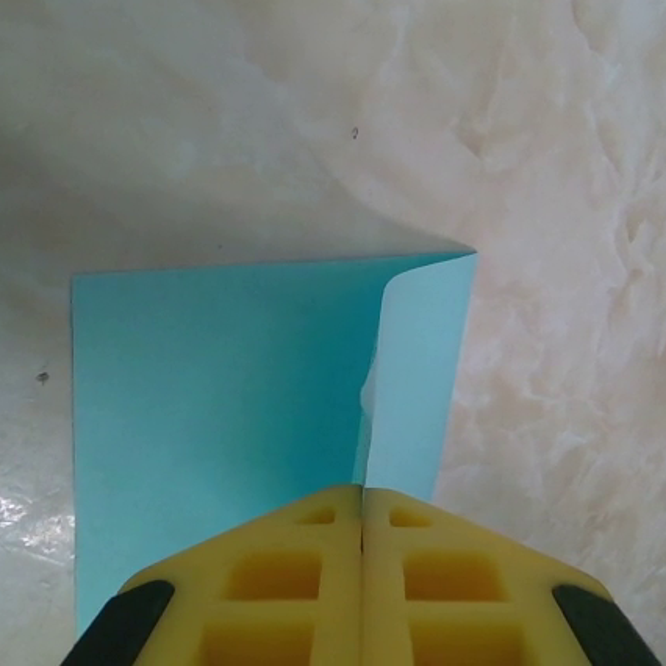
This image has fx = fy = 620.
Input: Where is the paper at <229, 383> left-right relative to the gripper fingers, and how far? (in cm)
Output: 2.7 centimeters left
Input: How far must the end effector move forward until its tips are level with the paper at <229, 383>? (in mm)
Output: 36 millimeters
